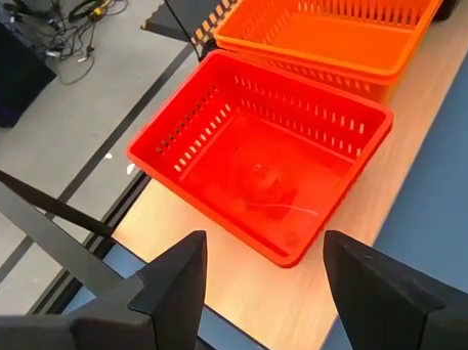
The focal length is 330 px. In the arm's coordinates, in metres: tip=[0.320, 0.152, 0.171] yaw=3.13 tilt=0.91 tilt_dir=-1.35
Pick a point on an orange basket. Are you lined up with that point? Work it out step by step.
Orange basket: pixel (341, 41)
Where the gripper would land, going straight down: (307, 311)
Gap right in the picture ≈ 0.055 m
Gap up in the picture ≈ 0.225 m
Picture right, in the arm's axes = (cos(yaw), sin(yaw)) = (cos(3.13), sin(3.13)) = (-1.000, 0.012)
Picture up, in the arm's axes = (-sin(yaw), cos(yaw)) = (-0.012, -1.000)
Move = gap right * picture right + gap up * picture up = 0.055 * (-1.000, 0.012) + 0.225 * (-0.012, -1.000) = (-0.058, -0.224) m
Goal = tip + move = (0.320, 0.152) + (-0.058, -0.224) = (0.262, -0.072) m
Distance to move = sqrt((-0.058)^2 + (-0.224)^2) = 0.231 m
Lined up (within 0.02 m)? 0.231 >= 0.02, so no
